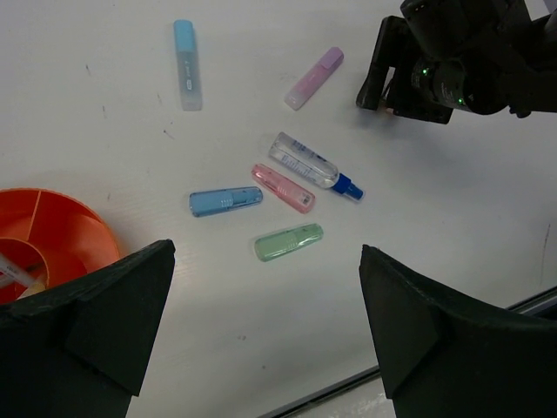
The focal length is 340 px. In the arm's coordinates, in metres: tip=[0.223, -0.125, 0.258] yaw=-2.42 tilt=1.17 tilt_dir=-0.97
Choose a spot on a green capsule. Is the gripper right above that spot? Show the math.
Green capsule: pixel (277, 244)
Where the gripper would land: (216, 285)
Gap right in the picture: about 0.066 m
Gap up in the picture: about 0.047 m
Picture right, in the arm's axes = (cos(yaw), sin(yaw)) = (cos(-2.42), sin(-2.42)) = (-0.751, -0.661)
Picture up, in the arm's axes = (-sin(yaw), cos(yaw)) = (0.661, -0.751)
Move = gap right * picture right + gap up * picture up = 0.066 * (-0.751, -0.661) + 0.047 * (0.661, -0.751) = (-0.018, -0.079) m
Target = tip + move = (0.223, -0.125) + (-0.018, -0.079) = (0.205, -0.204) m
Distance to move = sqrt((-0.018)^2 + (-0.079)^2) = 0.081 m
Lined up (within 0.02 m)? 0.081 >= 0.02, so no
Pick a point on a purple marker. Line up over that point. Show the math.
Purple marker: pixel (310, 83)
Where the gripper would land: (216, 285)
Gap right in the picture: about 0.108 m
Gap up in the picture: about 0.265 m
Picture right, in the arm's axes = (cos(yaw), sin(yaw)) = (cos(-2.42), sin(-2.42)) = (-0.751, -0.661)
Picture up, in the arm's axes = (-sin(yaw), cos(yaw)) = (0.661, -0.751)
Move = gap right * picture right + gap up * picture up = 0.108 * (-0.751, -0.661) + 0.265 * (0.661, -0.751) = (0.094, -0.270) m
Target = tip + move = (0.223, -0.125) + (0.094, -0.270) = (0.317, -0.395) m
Distance to move = sqrt(0.094^2 + (-0.270)^2) = 0.286 m
Lined up to begin with (within 0.02 m)? 0.286 >= 0.02, so no
